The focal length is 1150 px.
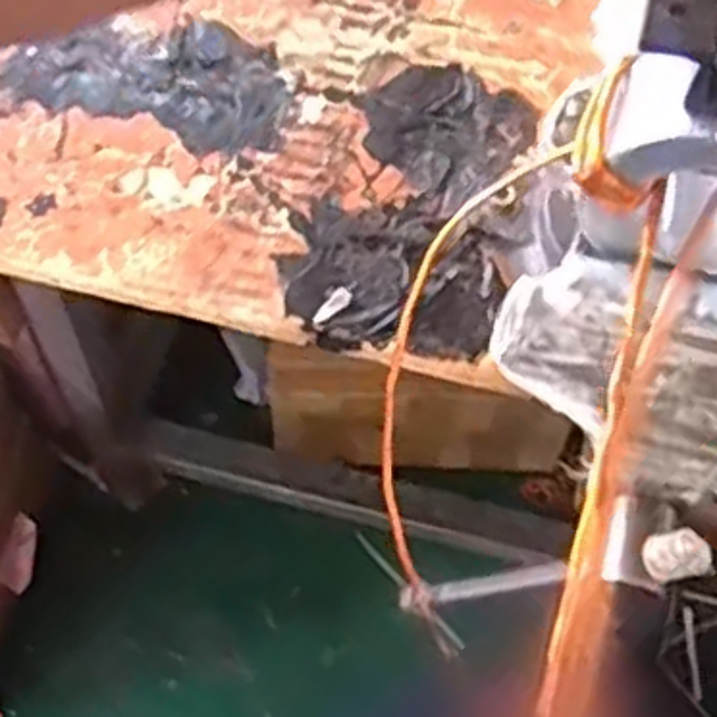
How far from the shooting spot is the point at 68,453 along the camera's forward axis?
1228 millimetres

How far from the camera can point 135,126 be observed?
1.673ft

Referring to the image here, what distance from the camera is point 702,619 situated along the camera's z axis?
47.21 inches

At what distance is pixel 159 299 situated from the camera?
1.574ft

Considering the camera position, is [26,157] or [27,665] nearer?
[26,157]

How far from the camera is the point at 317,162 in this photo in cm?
50.7

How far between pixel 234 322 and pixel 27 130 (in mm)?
133

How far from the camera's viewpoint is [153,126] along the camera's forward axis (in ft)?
1.676

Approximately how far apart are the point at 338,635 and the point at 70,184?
937mm

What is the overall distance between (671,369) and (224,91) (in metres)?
0.275

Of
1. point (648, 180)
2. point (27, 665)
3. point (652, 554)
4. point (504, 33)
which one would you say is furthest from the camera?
point (27, 665)

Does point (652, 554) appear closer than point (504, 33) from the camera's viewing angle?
Yes

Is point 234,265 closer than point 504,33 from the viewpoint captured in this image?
Yes

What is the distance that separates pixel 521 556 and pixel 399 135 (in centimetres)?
69.6

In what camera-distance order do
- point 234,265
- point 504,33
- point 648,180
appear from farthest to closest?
point 504,33
point 234,265
point 648,180

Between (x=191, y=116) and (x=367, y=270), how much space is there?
111mm

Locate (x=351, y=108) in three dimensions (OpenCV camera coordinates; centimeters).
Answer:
(-0.4, -11.1, 52.1)

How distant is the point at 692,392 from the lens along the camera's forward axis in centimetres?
32.7

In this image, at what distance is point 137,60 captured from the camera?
1.735 ft

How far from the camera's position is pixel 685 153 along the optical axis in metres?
0.297

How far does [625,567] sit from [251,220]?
0.736 ft

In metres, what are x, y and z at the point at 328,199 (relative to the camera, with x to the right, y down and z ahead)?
(-0.014, -0.068, 0.499)

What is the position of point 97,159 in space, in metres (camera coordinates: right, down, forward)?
(-0.116, -0.088, 0.507)
